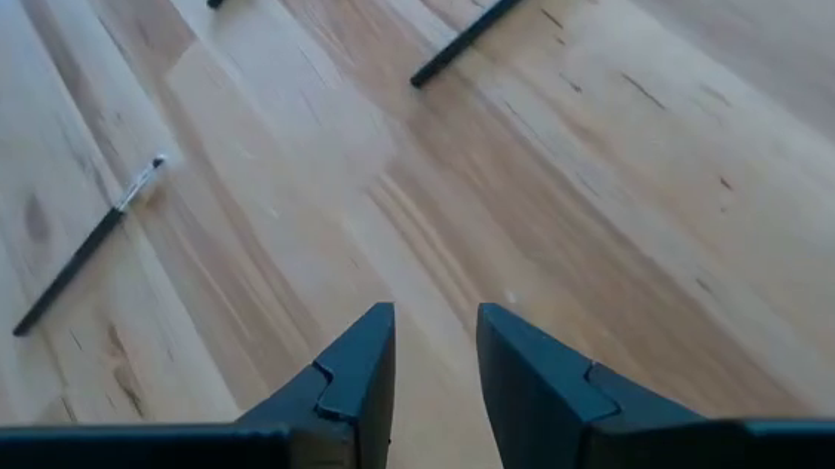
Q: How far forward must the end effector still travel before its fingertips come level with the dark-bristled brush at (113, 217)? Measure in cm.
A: 14.9
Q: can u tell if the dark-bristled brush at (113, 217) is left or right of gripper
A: left
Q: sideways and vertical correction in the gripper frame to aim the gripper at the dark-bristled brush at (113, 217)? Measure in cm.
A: 16.4 to the left; 2.4 down
